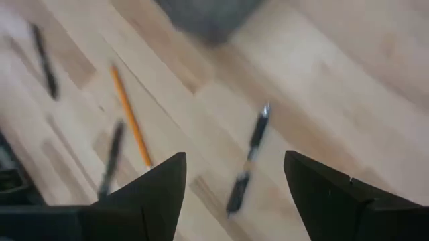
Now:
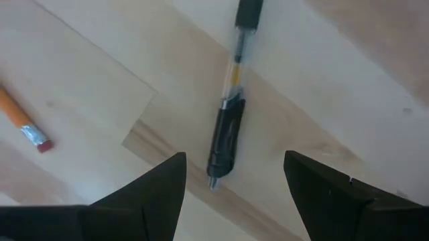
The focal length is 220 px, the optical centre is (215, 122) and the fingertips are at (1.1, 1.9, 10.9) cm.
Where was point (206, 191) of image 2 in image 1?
[225, 221]
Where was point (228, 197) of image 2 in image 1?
[235, 226]
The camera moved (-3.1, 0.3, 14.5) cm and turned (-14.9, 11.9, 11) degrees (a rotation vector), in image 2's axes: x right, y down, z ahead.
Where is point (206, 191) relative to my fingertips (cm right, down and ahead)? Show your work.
Match in image 1: (225, 221)
Lens distortion: small
Corrected for the turn = (225, 221) rotated by (14.9, -11.9, -11) degrees = (192, 159)
Disparity in y = 159 - 191 = -32 px
Pixels from centre = 159 - 122 = 37 px
Depth = (focal length * move down - pixels from centre * move ahead) / disparity = (220 * 0.3 - 37 * 14.5) / (-32) = (66 - 536.5) / (-32) = -470.5 / (-32) = 14.7 cm
Right of the camera = (x - centre x) * depth / focal length = (206 - 215) * 14.7 / 220 = -0.6 cm
Down from the camera = (y - centre y) * depth / focal length = (191 - 122) * 14.7 / 220 = 4.6 cm
Offset = (right, down, depth) - fingertips = (-0.6, 4.6, 14.7) - (1.1, 1.9, 10.9) = (-1.7, 2.7, 3.8) cm
If I closed now, would that point be between the fingertips? no
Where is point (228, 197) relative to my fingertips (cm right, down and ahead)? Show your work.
Match in image 1: (235, 226)
Lens distortion: small
Corrected for the turn = (235, 226) rotated by (14.9, -11.9, -11) degrees = (202, 161)
Disparity in y = 161 - 197 = -36 px
Pixels from centre = 161 - 122 = 39 px
Depth = (focal length * move down - pixels from centre * move ahead) / disparity = (220 * 0.3 - 39 * 14.5) / (-36) = (66 - 565.5) / (-36) = -499.5 / (-36) = 13.9 cm
Right of the camera = (x - centre x) * depth / focal length = (228 - 215) * 13.9 / 220 = 0.8 cm
Down from the camera = (y - centre y) * depth / focal length = (197 - 122) * 13.9 / 220 = 4.7 cm
Offset = (right, down, depth) - fingertips = (0.8, 4.7, 13.9) - (1.1, 1.9, 10.9) = (-0.3, 2.8, 3.0) cm
If I closed now, would that point be between the fingertips? no
